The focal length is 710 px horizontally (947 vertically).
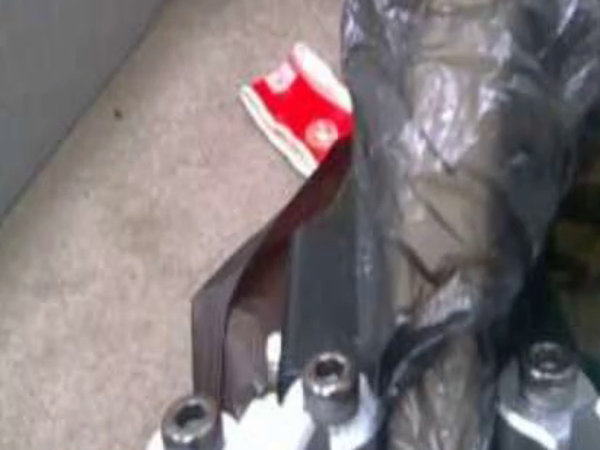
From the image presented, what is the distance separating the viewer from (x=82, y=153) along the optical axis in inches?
31.16

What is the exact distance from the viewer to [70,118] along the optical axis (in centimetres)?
77.5

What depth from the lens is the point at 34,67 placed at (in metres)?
0.698

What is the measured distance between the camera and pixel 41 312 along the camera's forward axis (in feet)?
2.168

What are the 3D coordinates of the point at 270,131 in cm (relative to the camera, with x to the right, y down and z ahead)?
(-3.3, -8.1, 80.8)

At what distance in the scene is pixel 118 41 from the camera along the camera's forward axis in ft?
2.738

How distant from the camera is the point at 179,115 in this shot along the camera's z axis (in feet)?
2.743

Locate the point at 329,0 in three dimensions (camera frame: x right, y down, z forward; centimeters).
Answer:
(4.3, -23.7, 98.7)

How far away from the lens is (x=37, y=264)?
698 millimetres

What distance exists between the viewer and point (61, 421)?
59.3 centimetres

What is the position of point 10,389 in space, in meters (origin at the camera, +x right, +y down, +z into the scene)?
(-0.241, 0.102, 0.611)

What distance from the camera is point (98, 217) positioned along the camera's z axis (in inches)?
28.90
